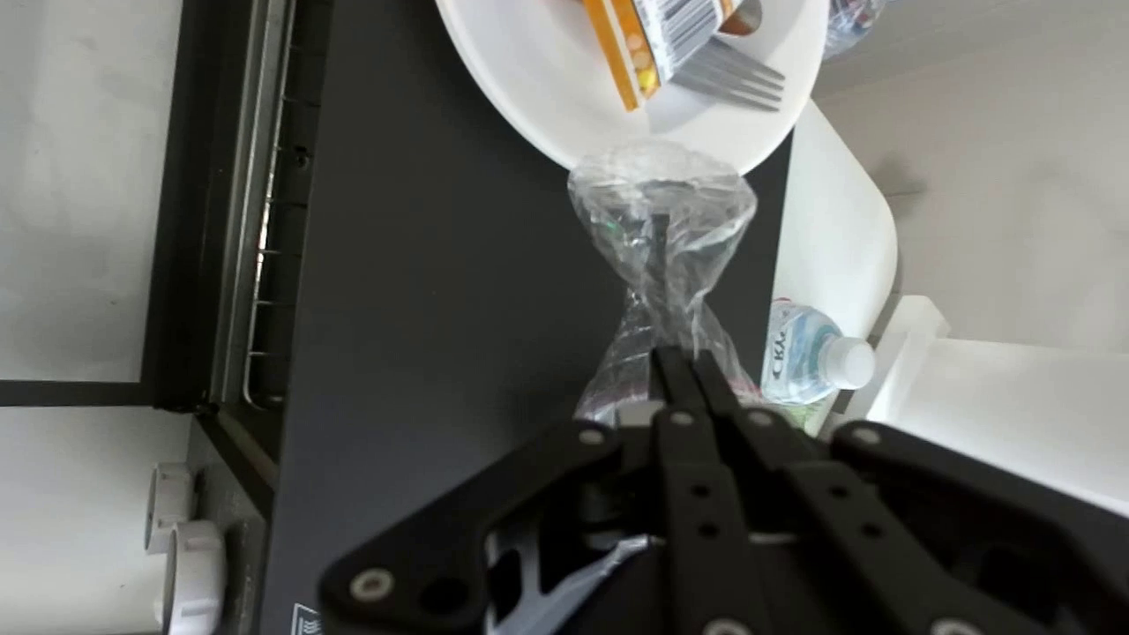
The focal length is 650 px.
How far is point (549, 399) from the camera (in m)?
0.264
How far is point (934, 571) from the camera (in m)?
0.078
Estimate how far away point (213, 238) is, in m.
0.350
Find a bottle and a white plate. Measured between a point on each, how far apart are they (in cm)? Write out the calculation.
Bottle: pixel (817, 360), depth ≈ 36.7 cm
White plate: pixel (527, 45), depth ≈ 23.2 cm
Offset in the image plane ≈ 19.7 cm
Depth offset = 36.7 - 23.2 = 13.5 cm
Distance = √(offset in the image plane² + depth offset²) = √(19.7² + 13.5²) = 23.9 cm
